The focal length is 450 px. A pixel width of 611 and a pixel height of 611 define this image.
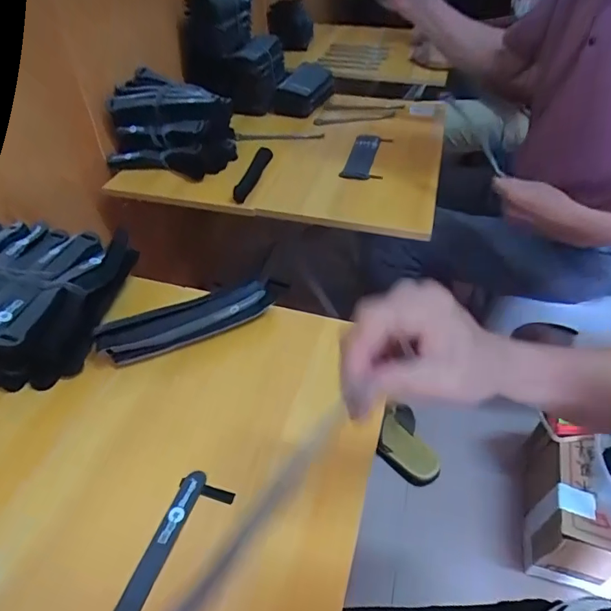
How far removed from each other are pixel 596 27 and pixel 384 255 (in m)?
0.46

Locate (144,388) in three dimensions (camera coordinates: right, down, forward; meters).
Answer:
(-0.187, 0.096, 0.516)

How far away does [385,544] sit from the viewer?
0.85 meters

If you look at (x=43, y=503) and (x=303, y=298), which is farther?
(x=303, y=298)

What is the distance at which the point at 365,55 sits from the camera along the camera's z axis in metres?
1.32

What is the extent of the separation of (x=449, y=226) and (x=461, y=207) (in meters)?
0.10

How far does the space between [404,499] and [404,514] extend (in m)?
0.03

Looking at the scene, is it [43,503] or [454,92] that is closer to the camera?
[43,503]

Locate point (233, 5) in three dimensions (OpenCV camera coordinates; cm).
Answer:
(-14.7, -61.5, 91.4)

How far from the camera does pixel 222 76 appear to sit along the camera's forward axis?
42.18 inches

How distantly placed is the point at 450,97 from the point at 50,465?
1.25 metres

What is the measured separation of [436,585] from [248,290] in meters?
0.67

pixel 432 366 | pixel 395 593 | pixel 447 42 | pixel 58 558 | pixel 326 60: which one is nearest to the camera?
pixel 432 366

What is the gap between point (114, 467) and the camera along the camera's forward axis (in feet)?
1.60

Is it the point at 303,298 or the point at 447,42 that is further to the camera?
the point at 303,298

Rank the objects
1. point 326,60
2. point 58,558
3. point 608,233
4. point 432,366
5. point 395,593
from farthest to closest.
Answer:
point 326,60
point 395,593
point 608,233
point 58,558
point 432,366

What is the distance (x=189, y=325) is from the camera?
1.702 feet

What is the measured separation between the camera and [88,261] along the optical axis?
55.6 centimetres

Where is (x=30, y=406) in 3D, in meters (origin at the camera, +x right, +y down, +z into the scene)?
(-0.300, 0.110, 0.486)

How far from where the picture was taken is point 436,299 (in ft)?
0.81

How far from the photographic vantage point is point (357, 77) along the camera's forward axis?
1.35 meters

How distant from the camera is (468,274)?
2.865 ft

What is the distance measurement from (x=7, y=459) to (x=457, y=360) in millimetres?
471
